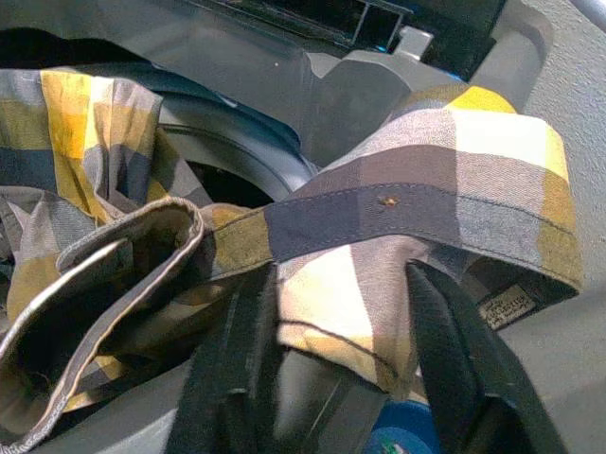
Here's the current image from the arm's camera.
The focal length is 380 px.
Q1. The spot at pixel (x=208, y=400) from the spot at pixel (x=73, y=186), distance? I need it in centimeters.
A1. 23.0

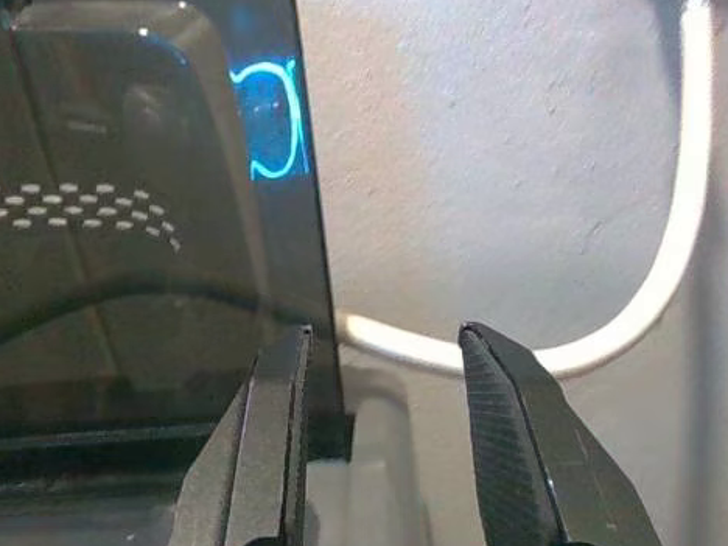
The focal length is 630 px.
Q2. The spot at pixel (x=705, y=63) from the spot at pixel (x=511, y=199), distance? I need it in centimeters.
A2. 14.9

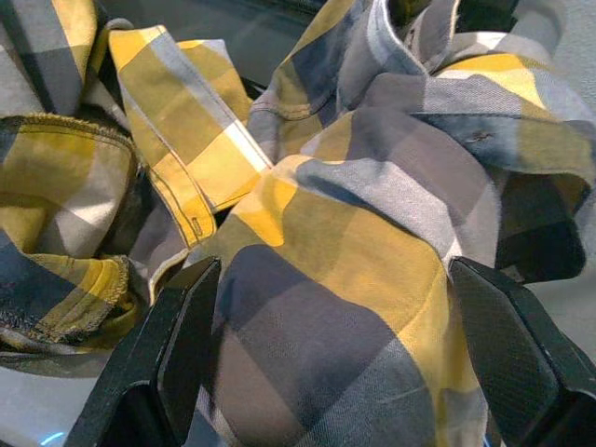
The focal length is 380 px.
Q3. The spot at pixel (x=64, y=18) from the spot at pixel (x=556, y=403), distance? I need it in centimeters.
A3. 23.5

